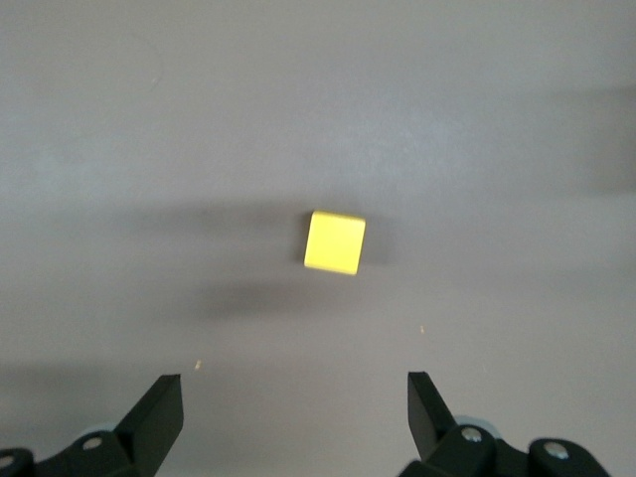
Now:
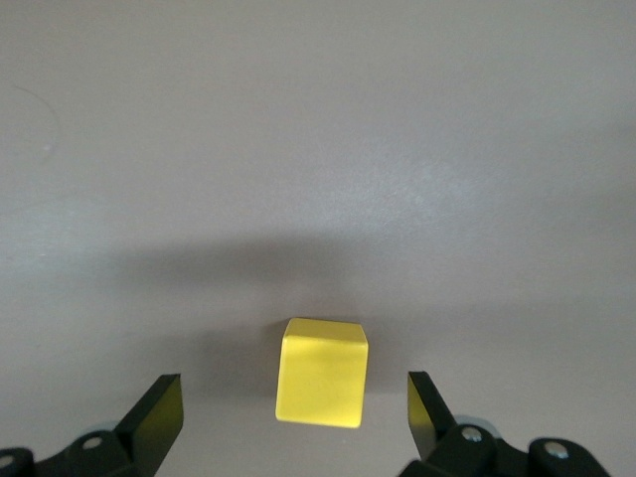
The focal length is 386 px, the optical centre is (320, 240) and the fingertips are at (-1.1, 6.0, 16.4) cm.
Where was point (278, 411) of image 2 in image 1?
[306, 261]
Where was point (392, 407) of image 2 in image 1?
[380, 276]
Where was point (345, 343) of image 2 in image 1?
[351, 220]
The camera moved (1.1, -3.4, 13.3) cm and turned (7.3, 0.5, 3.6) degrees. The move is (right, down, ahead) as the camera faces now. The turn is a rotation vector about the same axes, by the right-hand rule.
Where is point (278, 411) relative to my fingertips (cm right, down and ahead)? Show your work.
In image 1: (306, 261)
Lens distortion: small
With the camera's turn undone = (306, 261) rotated by (-7.3, -0.5, -3.6) degrees = (305, 312)
Disparity in y = 312 − 411 = -99 px
Pixels from centre = 312 − 240 = 72 px
Depth = (focal length × move down − pixels from centre × move ahead) / disparity = (386 × (-3.4) − 72 × 13.3) / (-99) = (-1312.4 − 957.6) / (-99) = -2270 / (-99) = 22.9 cm
Right of the camera ≈ -2.5 cm
Down from the camera ≈ 10.3 cm
Offset = (right, down, depth) − fingertips = (-2.5, 10.3, 22.9) − (-1.1, 6.0, 16.4) = (-1.4, 4.3, 6.5) cm
If I closed now, would that point be between the fingertips? no
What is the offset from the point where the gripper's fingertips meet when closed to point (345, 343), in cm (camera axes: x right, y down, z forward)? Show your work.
In image 1: (351, 220)
Lens distortion: small
With the camera's turn undone = (351, 220) rotated by (-7.3, -0.5, -3.6) degrees = (348, 267)
Disparity in y = 267 − 343 = -76 px
Pixels from centre = 267 − 240 = 27 px
Depth = (focal length × move down − pixels from centre × move ahead) / disparity = (386 × (-3.4) − 27 × 13.3) / (-76) = (-1312.4 − 359.1) / (-76) = -1671.5 / (-76) = 22.0 cm
Right of the camera = (x − centre x) × depth / focal length = (345 − 320) × 22.0 / 386 = 1.4 cm
Down from the camera = (y − centre y) × depth / focal length = (343 − 240) × 22.0 / 386 = 5.9 cm
Offset = (right, down, depth) − fingertips = (1.4, 5.9, 22.0) − (-1.1, 6.0, 16.4) = (2.5, -0.1, 5.6) cm
If I closed now, would that point be between the fingertips? no
